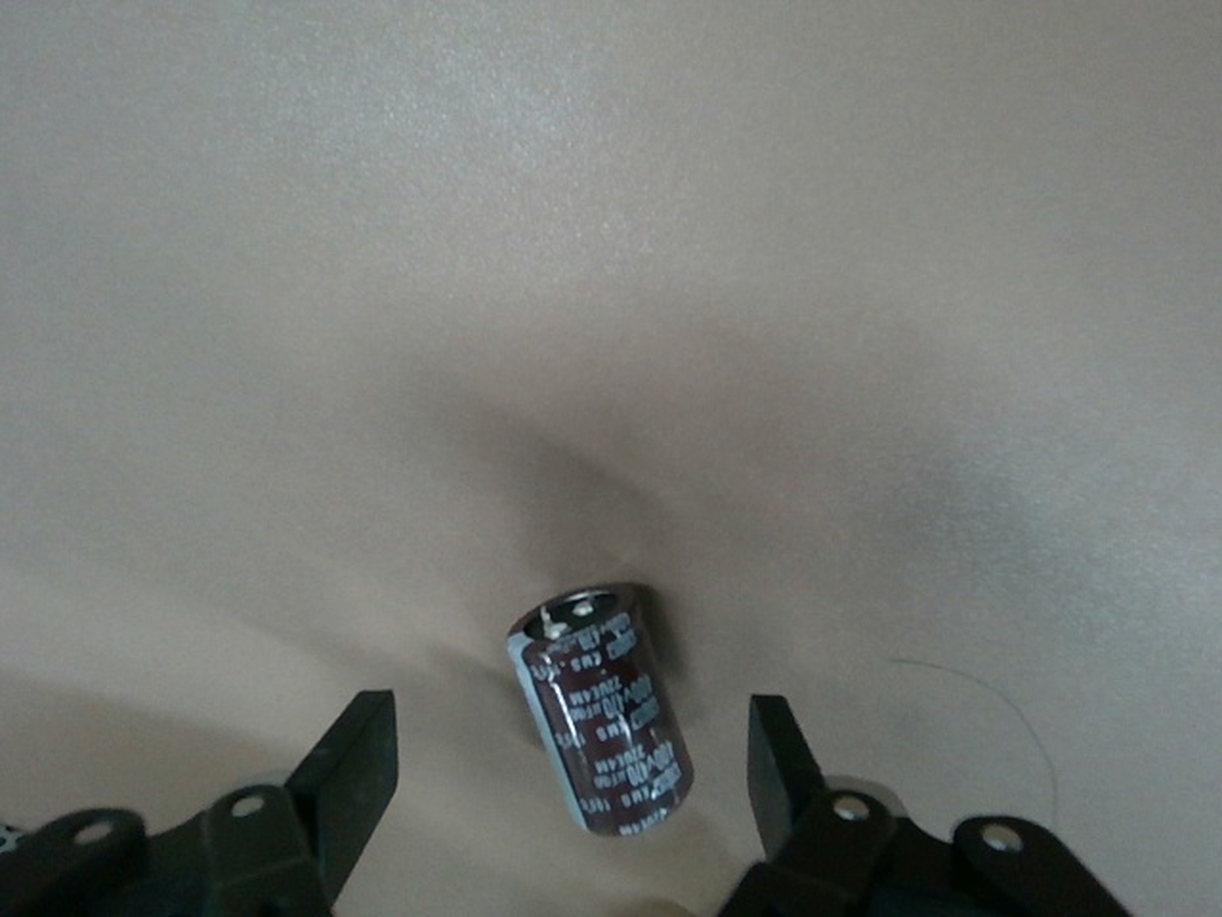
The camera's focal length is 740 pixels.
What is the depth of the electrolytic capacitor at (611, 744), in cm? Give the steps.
Physical span ≈ 5.2 cm
Edge pixels: (565, 595), (639, 832)
Span in the image = √((639 − 565)² + (832 − 595)²) = 248 px
Depth = focal length × physical span / span in the image = 740 × 5.2 / 248 = 15.5 cm
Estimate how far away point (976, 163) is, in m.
0.151
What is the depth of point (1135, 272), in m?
0.155
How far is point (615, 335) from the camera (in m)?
0.162
